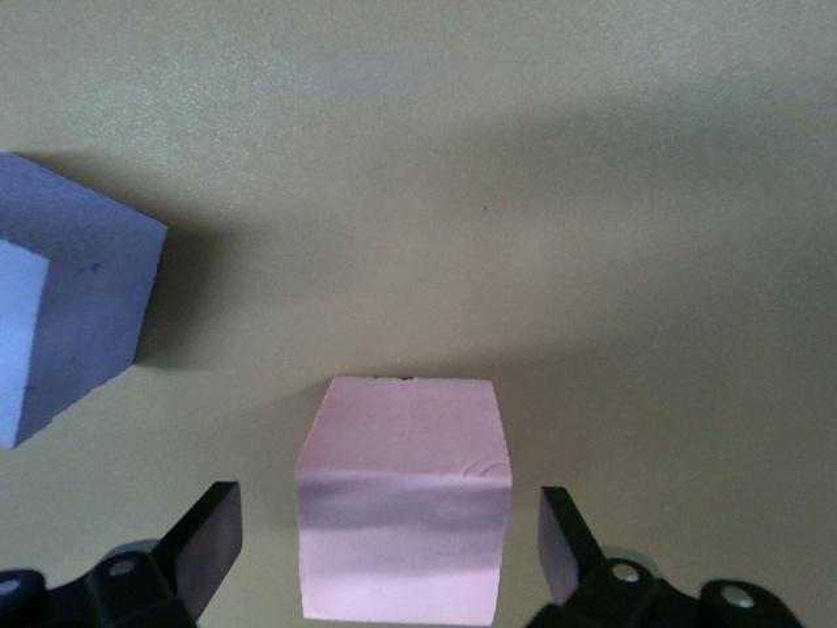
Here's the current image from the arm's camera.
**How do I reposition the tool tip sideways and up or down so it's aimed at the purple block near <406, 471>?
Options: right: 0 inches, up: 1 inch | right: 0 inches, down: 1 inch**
right: 0 inches, up: 1 inch

